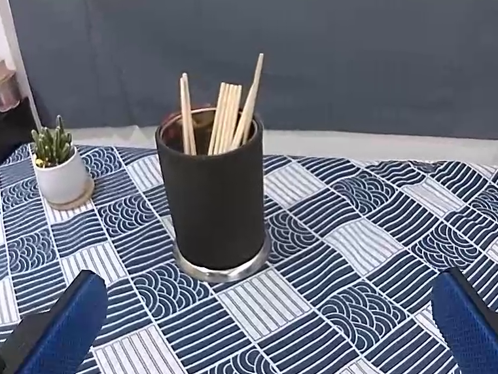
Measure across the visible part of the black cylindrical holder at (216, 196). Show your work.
True size ~ 19.3 cm
Opposite edges: (208, 108), (216, 281)
Size in the image = sqrt((216 - 208)**2 + (281 - 108)**2) = 173 px
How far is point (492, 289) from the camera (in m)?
0.398
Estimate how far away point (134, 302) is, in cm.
41.0
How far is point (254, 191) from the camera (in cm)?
40.1
